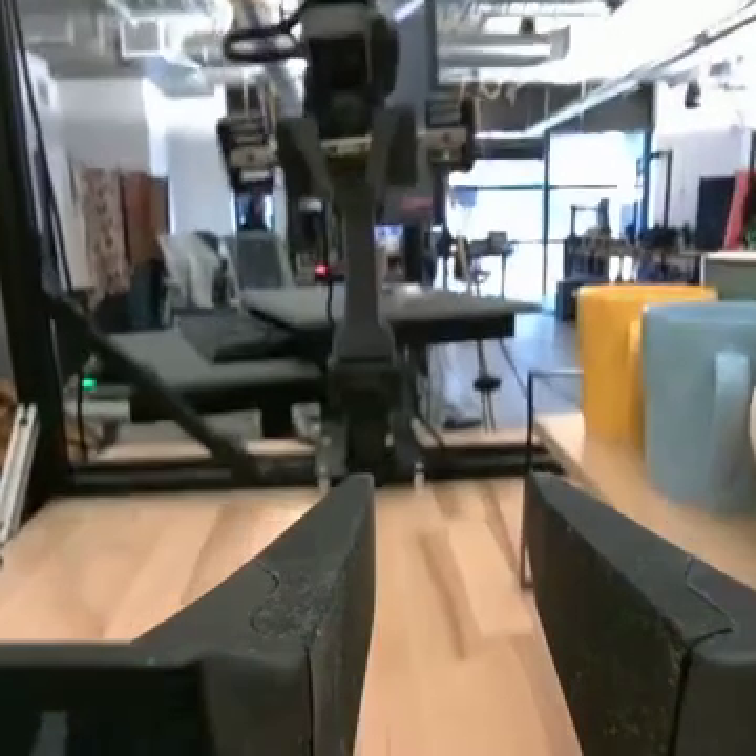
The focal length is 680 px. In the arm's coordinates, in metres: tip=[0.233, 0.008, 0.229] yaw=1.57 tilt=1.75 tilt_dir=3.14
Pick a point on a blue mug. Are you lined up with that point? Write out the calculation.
Blue mug: pixel (704, 339)
Where the gripper would land, going straight down: below the image
Gap right in the image ≈ 0.137 m
Gap up in the image ≈ 0.215 m
Image right, in the arm's axes = (cos(yaw), sin(yaw)) = (cos(1.57), sin(1.57)) = (0.001, 1.000)
Image up, in the arm's axes = (-sin(yaw), cos(yaw)) = (-1.000, 0.001)
Move = gap right × image right + gap up × image up = 0.137 × (0.001, 1.000) + 0.215 × (-1.000, 0.001) = (-0.215, 0.137) m
Goal = tip + move = (0.233, 0.008) + (-0.215, 0.137) = (0.018, 0.145) m
Distance to move = √((-0.215)² + 0.137²) = 0.255 m
Lined up (within 0.02 m)? 0.255 ≥ 0.02, so no
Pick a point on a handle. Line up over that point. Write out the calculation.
Handle: pixel (731, 391)
Where the gripper would land, going straight down: below the image
Gap right in the image ≈ 0.140 m
Gap up in the image ≈ 0.193 m
Image right, in the arm's axes = (cos(yaw), sin(yaw)) = (cos(1.57), sin(1.57)) = (0.001, 1.000)
Image up, in the arm's axes = (-sin(yaw), cos(yaw)) = (-1.000, 0.001)
Move = gap right × image right + gap up × image up = 0.140 × (0.001, 1.000) + 0.193 × (-1.000, 0.001) = (-0.193, 0.140) m
Goal = tip + move = (0.233, 0.008) + (-0.193, 0.140) = (0.040, 0.148) m
Distance to move = √((-0.193)² + 0.140²) = 0.238 m
Lined up before moving (within 0.02 m)? 0.238 ≥ 0.02, so no
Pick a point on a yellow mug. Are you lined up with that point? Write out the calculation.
Yellow mug: pixel (612, 305)
Where the gripper would land, going straight down: below the image
Gap right in the image ≈ 0.131 m
Gap up in the image ≈ 0.334 m
Image right, in the arm's axes = (cos(yaw), sin(yaw)) = (cos(1.57), sin(1.57)) = (0.001, 1.000)
Image up, in the arm's axes = (-sin(yaw), cos(yaw)) = (-1.000, 0.001)
Move = gap right × image right + gap up × image up = 0.131 × (0.001, 1.000) + 0.334 × (-1.000, 0.001) = (-0.334, 0.131) m
Goal = tip + move = (0.233, 0.008) + (-0.334, 0.131) = (-0.101, 0.139) m
Distance to move = √((-0.334)² + 0.131²) = 0.359 m
Lined up (within 0.02 m)? 0.359 ≥ 0.02, so no
